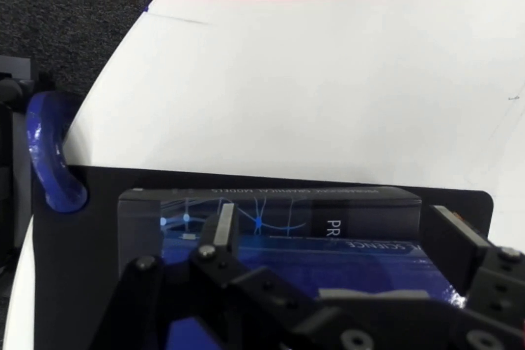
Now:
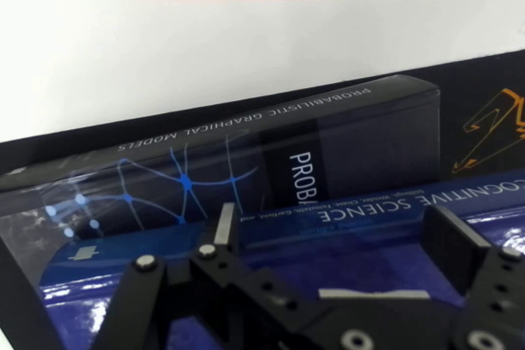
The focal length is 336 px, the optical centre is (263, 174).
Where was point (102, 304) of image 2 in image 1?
hidden
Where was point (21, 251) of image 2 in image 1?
[127, 247]
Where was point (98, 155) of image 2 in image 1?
[199, 192]
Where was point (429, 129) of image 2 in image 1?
[413, 223]
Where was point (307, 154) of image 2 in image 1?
[338, 222]
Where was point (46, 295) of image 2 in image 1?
hidden
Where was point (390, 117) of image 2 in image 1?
[391, 209]
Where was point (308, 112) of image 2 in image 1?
[341, 195]
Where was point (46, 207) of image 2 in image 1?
[161, 218]
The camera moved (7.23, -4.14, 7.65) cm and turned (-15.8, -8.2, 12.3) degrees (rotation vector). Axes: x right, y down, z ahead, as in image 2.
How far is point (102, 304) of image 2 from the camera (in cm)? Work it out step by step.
Same point in image 1: hidden, so can't triangulate
Depth ≈ 14.8 cm
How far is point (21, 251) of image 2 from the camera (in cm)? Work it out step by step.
Same point in image 1: (127, 247)
Lens distortion: small
With the camera's turn undone = (127, 247) rotated by (15.8, 8.2, -12.3) degrees = (191, 173)
Parallax in x = 191 − 21 = 170 px
Pixels from centre = 191 − 263 = -72 px
Depth = (focal length × move right − pixels from centre × move ahead) ÷ parallax = (336 × 7.23 − (-72) × 7.65) ÷ 170 = (2429.28 − (-550.8)) ÷ 170 = 2980.08 ÷ 170 = 17.5 cm
